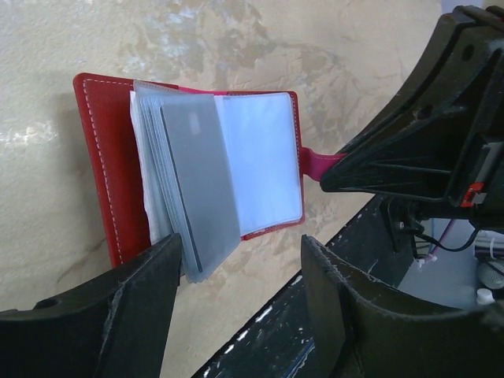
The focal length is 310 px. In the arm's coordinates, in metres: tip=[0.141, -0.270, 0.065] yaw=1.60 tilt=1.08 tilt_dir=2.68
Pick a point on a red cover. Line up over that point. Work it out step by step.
Red cover: at (102, 96)
Spot straight below the gripper: (213, 238)
Gap right in the picture: about -0.057 m
Gap up in the picture: about 0.065 m
Picture right, in the arm's axes = (cos(yaw), sin(yaw)) = (cos(1.60), sin(1.60)) = (-0.029, 1.000)
Picture up, in the arm's axes = (-sin(yaw), cos(yaw)) = (-1.000, -0.029)
Move = gap right * picture right + gap up * picture up = -0.057 * (-0.029, 1.000) + 0.065 * (-1.000, -0.029) = (-0.063, -0.059) m
Goal = tip + move = (0.141, -0.270) + (-0.063, -0.059) = (0.078, -0.329) m
Length of the move = sqrt((-0.063)^2 + (-0.059)^2) = 0.086 m
Lined up already (within 0.02 m)? 0.086 >= 0.02, so no
